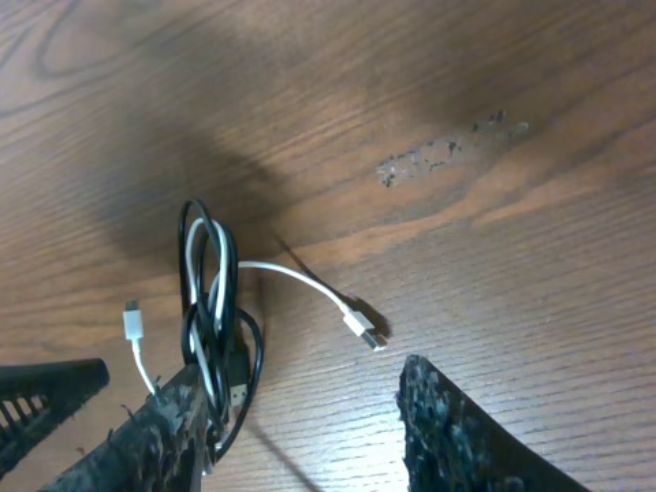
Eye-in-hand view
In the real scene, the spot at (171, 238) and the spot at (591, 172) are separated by 257 mm, point to point.
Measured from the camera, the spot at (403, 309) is 256 mm away.
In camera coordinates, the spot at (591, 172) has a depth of 228 mm.
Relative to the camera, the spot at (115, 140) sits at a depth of 331 mm.
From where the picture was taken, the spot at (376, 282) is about 262 mm away.
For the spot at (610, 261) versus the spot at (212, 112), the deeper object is the spot at (212, 112).
